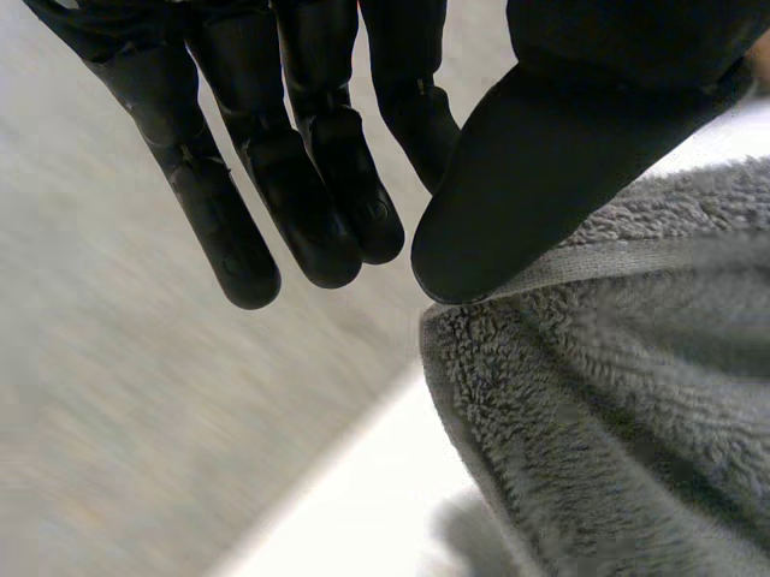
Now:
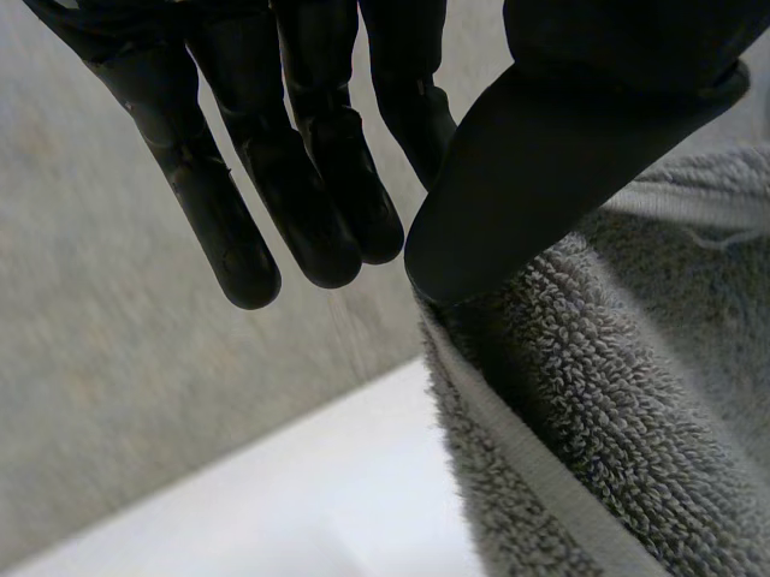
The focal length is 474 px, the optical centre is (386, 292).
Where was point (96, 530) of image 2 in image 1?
out of view
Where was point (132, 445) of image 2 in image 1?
[160, 550]
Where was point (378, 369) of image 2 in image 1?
[394, 382]
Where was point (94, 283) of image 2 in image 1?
[60, 394]
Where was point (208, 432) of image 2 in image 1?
[237, 508]
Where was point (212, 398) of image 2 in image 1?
[229, 472]
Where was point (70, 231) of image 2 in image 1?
[14, 347]
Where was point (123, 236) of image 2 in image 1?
[75, 333]
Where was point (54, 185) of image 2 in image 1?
out of view
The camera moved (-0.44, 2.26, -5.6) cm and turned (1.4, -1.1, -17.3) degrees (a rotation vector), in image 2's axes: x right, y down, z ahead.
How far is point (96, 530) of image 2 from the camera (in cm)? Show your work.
Same point in image 1: out of view, so can't triangulate
Estimated depth ≈ 51.7 cm
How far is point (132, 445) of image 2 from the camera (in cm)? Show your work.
Same point in image 1: (160, 550)
Lens distortion: small
Corrected for the turn = (160, 550) rotated by (-1.4, 1.1, 17.3) degrees = (100, 484)
Parallax in y = 484 − 445 = 39 px
Pixels from centre = 484 − 292 = 192 px
Depth = (focal length × move down − pixels from centre × move ahead) ÷ parallax = (474 × 2.26 − 192 × (-5.6)) ÷ 39 = (1071.24 − (-1075.2)) ÷ 39 = 2146.44 ÷ 39 = 55.0 cm
